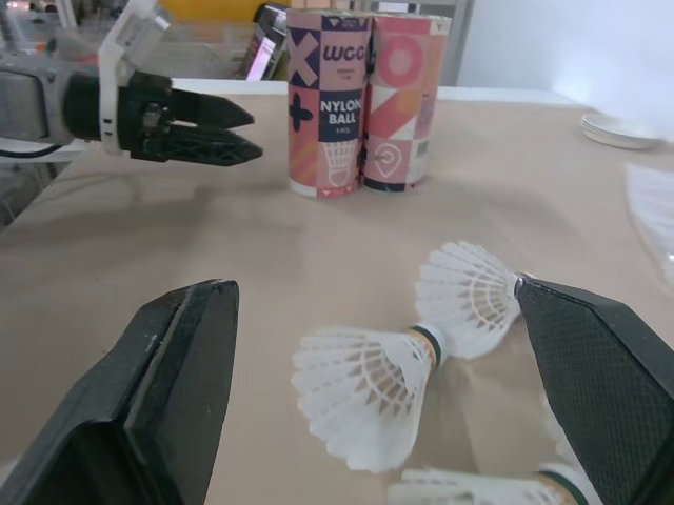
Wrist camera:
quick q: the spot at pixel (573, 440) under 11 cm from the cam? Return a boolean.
True

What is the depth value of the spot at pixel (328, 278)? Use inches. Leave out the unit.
10.9

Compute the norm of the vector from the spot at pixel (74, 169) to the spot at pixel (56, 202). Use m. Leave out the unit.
0.069

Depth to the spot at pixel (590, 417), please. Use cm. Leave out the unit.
7.4

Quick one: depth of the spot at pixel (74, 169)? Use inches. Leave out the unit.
15.6

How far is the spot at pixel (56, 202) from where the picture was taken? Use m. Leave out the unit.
0.342

